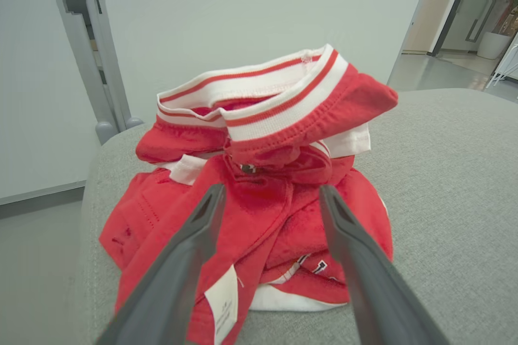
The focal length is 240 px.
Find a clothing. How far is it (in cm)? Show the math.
Position in the image: (263, 220)
Edge pixels: (226, 69), (280, 311)
Size in pixels = √((280 − 226)² + (311 − 69)²) = 248 px
Actual size ≈ 16.2 cm
Depth = focal length × actual size ÷ size in pixels = 240 × 16.2 ÷ 248 = 15.7 cm
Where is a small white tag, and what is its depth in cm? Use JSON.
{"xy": [223, 302], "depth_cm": 13.1}
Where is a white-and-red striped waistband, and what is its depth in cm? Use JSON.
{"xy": [268, 90], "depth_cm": 13.5}
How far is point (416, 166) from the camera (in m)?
0.311
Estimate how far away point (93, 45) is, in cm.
48.4
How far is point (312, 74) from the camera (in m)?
0.126
